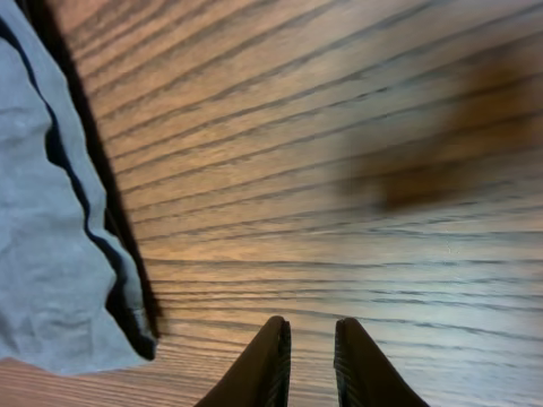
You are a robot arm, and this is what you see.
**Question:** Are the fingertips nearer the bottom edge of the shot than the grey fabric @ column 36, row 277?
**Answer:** Yes

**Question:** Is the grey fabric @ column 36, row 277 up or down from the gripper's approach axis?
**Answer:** Down

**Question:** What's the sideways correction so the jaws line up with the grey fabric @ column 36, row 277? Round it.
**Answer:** 15 centimetres to the left

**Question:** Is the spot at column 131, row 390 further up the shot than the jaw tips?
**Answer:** No

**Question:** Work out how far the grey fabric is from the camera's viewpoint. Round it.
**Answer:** About 19 centimetres

